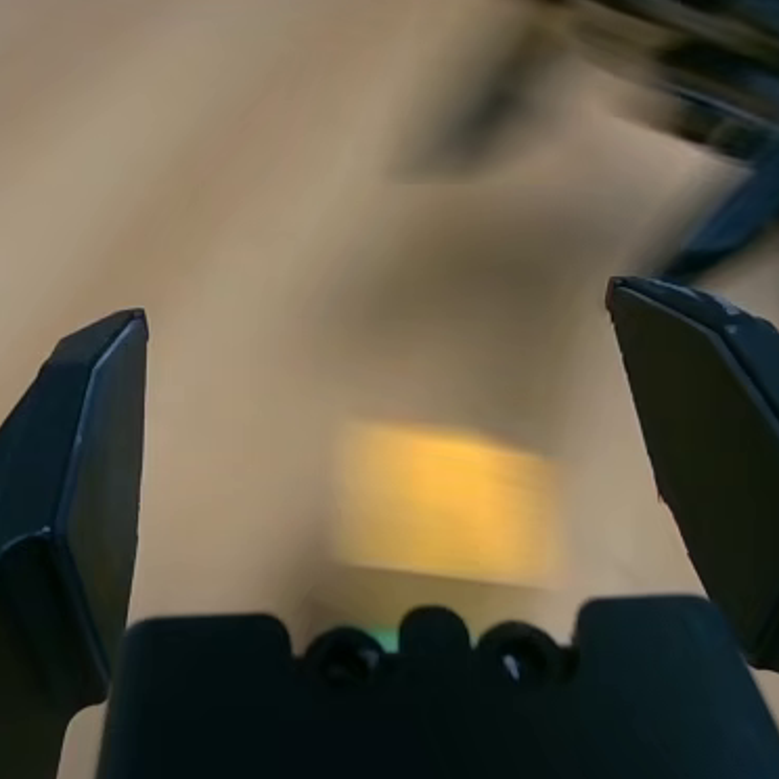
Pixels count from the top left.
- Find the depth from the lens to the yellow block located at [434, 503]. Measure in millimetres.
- Approx. 338 millimetres
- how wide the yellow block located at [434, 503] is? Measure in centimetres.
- Approx. 8.8 centimetres
